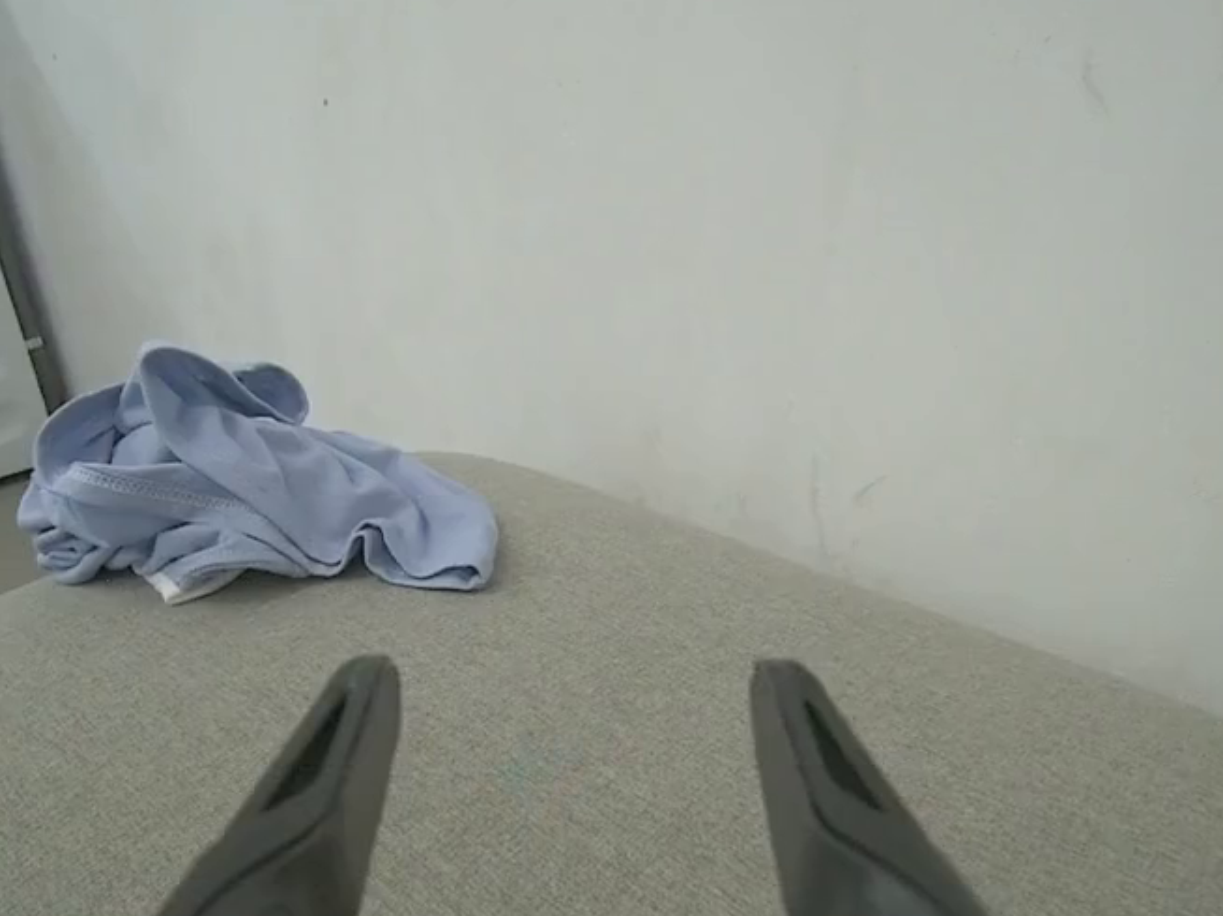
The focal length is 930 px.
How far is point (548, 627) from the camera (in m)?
0.415
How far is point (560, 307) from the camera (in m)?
0.718
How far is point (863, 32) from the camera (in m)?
0.482
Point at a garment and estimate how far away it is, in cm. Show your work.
Position in the image: (230, 475)
Edges: (33, 449), (500, 533)
Span in pixels = √((500 - 33)² + (533 - 449)²) = 474 px
Actual span ≈ 23.6 cm
Depth = focal length × actual span / span in pixels = 930 × 23.6 / 474 = 46.3 cm
